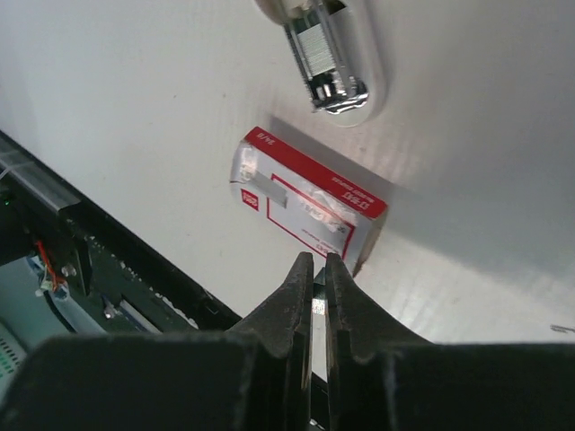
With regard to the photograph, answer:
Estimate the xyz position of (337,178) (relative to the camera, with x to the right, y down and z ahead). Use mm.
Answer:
(20, -15, 152)

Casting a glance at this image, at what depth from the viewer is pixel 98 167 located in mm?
293

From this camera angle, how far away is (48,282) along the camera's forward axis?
16.67 inches

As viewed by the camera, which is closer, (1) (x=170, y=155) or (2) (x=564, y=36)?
(2) (x=564, y=36)

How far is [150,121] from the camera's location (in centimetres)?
23.1

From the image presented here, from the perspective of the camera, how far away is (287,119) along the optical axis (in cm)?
16.7

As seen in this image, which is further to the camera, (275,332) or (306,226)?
(306,226)

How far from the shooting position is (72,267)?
1.219 ft

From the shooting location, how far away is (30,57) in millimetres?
292

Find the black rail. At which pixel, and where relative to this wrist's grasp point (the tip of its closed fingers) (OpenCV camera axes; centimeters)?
[57,242], offset (-22.3, 0.8, 22.6)

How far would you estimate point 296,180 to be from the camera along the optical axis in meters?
0.15

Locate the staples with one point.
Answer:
(319, 303)

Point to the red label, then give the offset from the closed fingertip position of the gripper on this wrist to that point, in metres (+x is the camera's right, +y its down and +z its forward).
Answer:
(316,169), offset (-0.001, -0.036, 0.006)

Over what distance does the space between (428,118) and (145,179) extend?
0.19 meters

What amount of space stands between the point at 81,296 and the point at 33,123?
17.5 centimetres

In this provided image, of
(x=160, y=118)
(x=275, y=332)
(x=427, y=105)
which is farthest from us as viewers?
(x=160, y=118)

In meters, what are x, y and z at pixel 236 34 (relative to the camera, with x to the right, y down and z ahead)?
(-0.021, -0.077, 0.167)

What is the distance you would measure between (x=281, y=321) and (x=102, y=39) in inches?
8.56

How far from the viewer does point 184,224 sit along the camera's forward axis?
25.0 centimetres

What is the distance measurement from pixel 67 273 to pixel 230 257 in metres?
0.22

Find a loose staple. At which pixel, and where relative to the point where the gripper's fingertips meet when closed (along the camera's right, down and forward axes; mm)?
(569, 329), offset (85, 23, -25)
